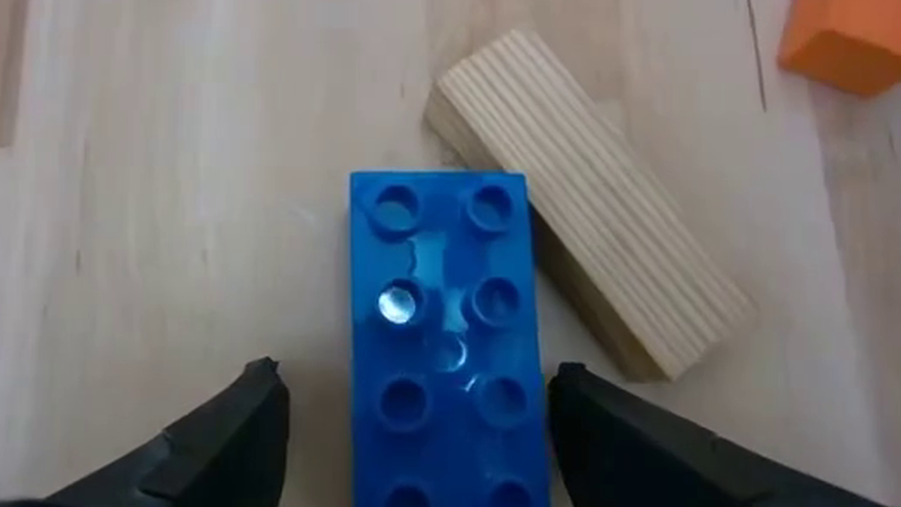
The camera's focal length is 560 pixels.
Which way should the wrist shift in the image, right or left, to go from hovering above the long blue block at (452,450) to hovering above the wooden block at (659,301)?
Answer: right
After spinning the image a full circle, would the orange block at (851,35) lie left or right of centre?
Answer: right
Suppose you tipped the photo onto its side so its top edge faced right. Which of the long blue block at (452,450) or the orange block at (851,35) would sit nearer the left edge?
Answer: the long blue block
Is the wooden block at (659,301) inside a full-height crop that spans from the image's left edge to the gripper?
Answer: no
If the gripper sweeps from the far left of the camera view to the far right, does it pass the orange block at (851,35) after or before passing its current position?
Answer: after
